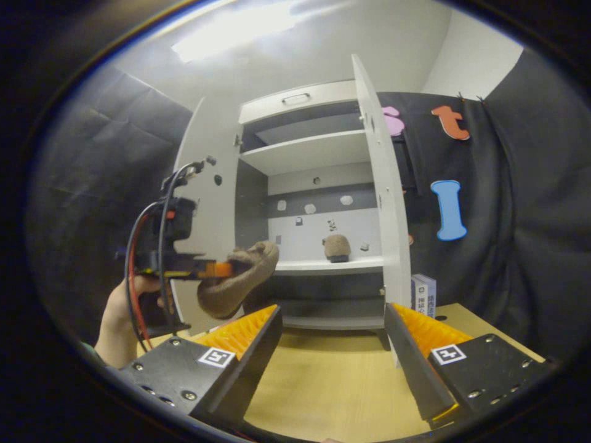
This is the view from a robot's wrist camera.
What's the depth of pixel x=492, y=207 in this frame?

about 22.9 in

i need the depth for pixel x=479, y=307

about 22.5 in

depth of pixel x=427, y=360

about 2.0 in

